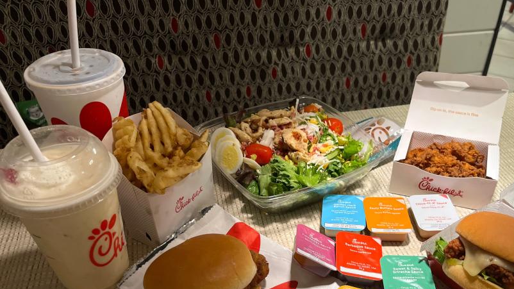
**Depth check: which is nearer the camera, the sandwich with cheese or the cardboard nugget box @ (447, 124)?**
The sandwich with cheese.

**Let me know whether the cardboard nugget box @ (447, 124) exceeds 8 cm in width. Yes or no?**
Yes.

**What's the distance from my viewpoint to the hamburger bun @ (199, 272)? In centimeters, please.**
44.0 cm.

